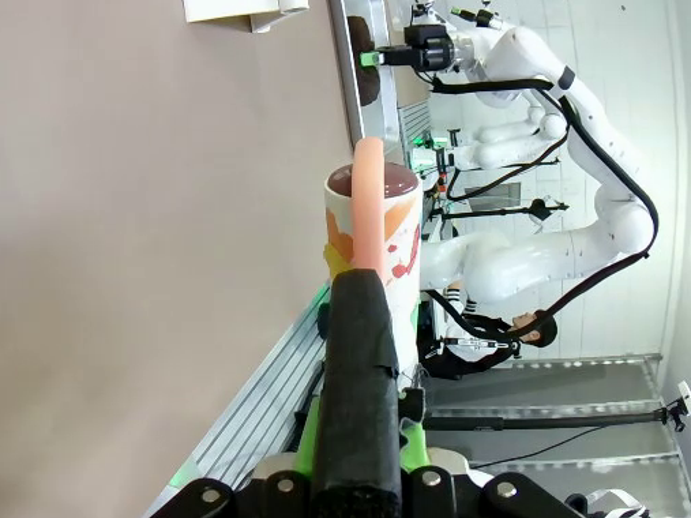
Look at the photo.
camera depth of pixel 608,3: 3.11 m
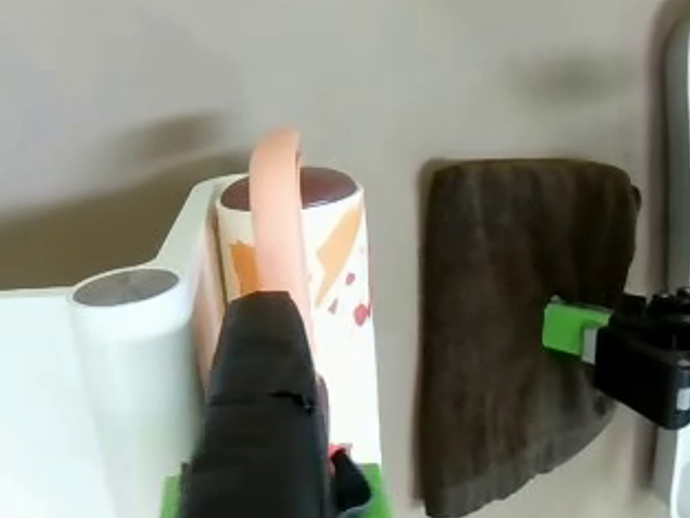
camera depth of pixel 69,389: 0.17 m
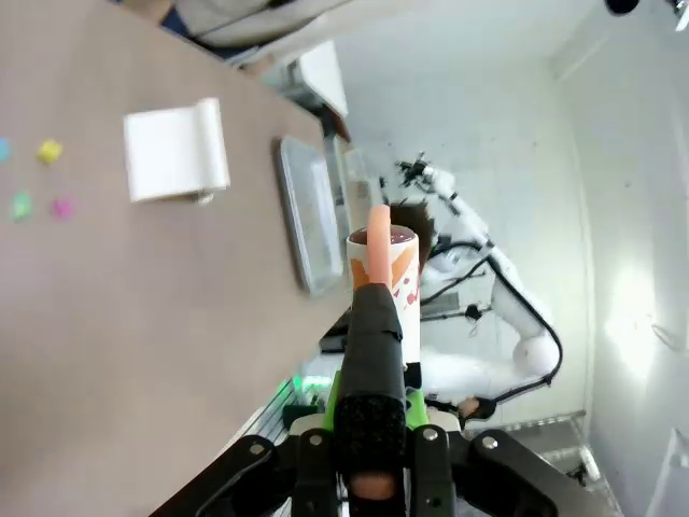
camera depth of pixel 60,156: 0.29 m
